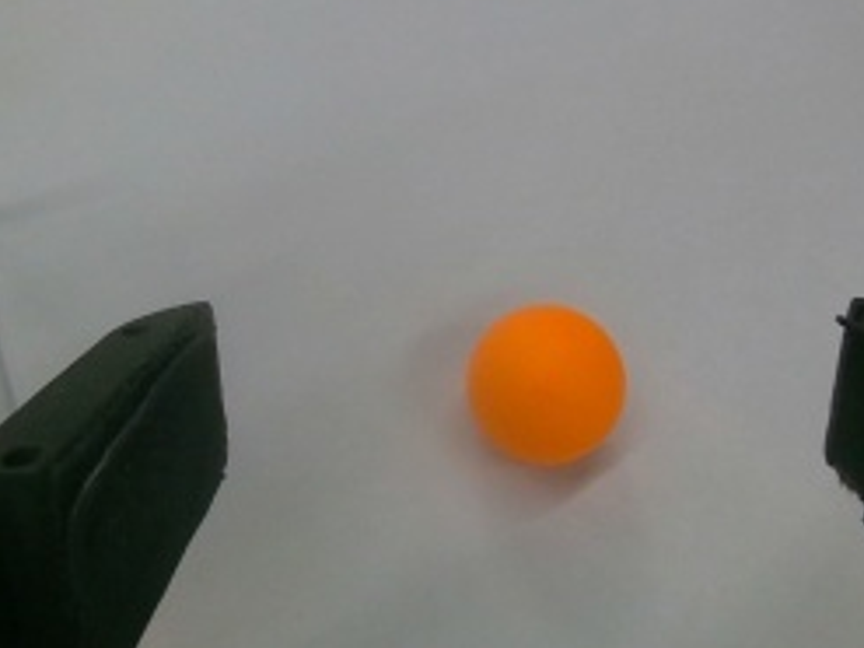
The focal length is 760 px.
How far does the camera sit from the ball, in centimeters?
17.9
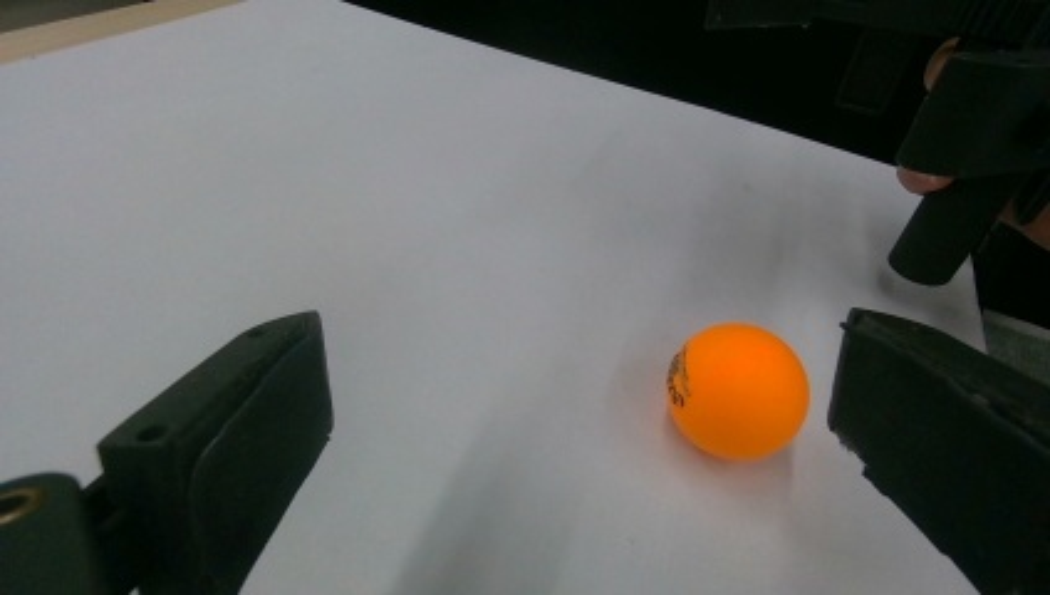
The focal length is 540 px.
How far does the camera sit from the ball, in centimeters?
14.5
